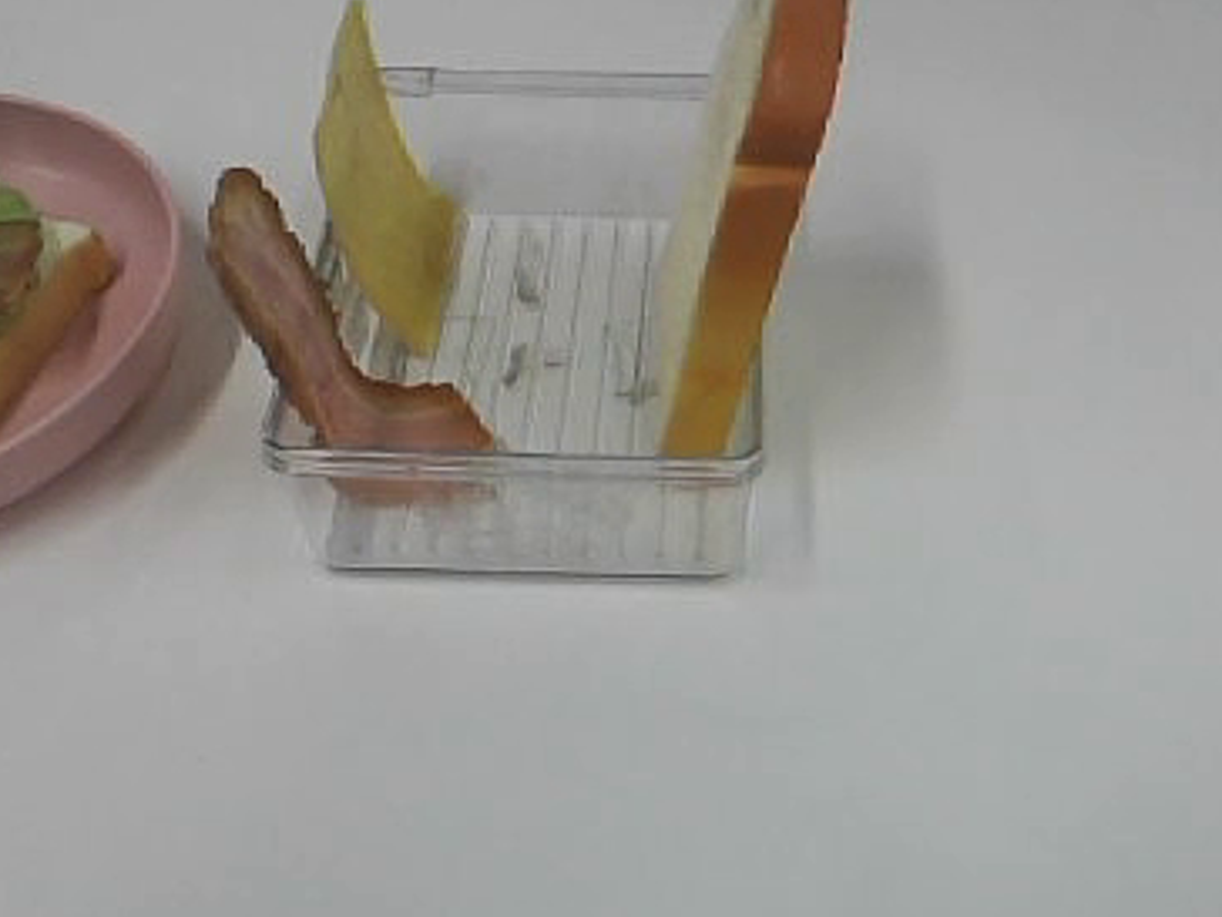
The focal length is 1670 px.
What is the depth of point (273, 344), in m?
0.441
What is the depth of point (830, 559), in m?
0.479
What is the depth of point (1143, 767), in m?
0.431
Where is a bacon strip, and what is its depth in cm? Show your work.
Location: (263, 273)
Opposite edges: (209, 222), (420, 448)
Size in pixels = √((420 − 209)² + (448 − 222)²) = 309 px
Physical size ≈ 7.8 cm
Distance from the camera = focal length × physical size ÷ size in pixels = 1670 × 7.8 ÷ 309 = 42.2 cm
